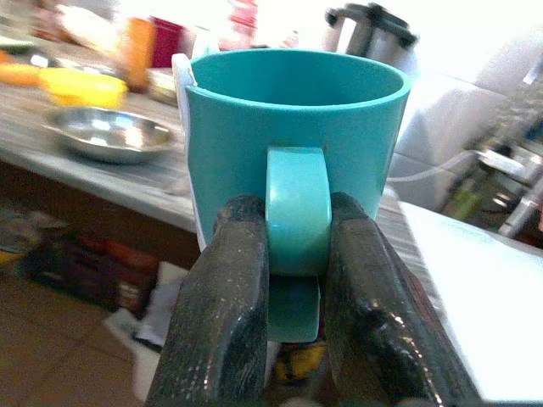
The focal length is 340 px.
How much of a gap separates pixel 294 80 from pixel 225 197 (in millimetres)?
71

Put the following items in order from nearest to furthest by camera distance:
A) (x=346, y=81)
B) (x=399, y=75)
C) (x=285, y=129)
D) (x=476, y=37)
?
(x=285, y=129)
(x=399, y=75)
(x=346, y=81)
(x=476, y=37)

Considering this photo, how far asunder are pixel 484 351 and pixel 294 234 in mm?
319

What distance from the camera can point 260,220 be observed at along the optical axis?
78mm

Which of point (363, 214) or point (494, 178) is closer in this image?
point (363, 214)

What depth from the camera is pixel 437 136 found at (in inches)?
35.08

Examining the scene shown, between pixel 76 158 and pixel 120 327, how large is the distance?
0.771 m

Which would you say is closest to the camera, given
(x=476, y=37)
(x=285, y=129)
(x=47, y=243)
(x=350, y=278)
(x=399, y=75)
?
(x=350, y=278)

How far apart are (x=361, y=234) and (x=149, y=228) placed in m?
0.346

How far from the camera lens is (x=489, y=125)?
73.8cm

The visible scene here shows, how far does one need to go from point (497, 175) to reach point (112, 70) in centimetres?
77.6

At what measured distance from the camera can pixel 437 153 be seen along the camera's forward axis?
2.960ft

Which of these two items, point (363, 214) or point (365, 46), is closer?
point (363, 214)

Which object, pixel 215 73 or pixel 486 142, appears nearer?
pixel 215 73

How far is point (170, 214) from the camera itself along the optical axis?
358mm

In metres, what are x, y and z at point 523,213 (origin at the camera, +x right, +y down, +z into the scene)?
(0.428, 0.023, 0.587)

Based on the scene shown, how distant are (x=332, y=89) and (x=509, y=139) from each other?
71.1 cm

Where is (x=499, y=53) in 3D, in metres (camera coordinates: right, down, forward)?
(0.534, -0.344, 0.810)

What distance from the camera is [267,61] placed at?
0.472 feet

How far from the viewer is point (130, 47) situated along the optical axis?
71.2cm

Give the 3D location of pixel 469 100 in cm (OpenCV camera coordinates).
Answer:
(48.9, -24.6, 85.2)

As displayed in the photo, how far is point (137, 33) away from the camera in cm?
70.3

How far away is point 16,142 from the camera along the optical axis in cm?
38.9
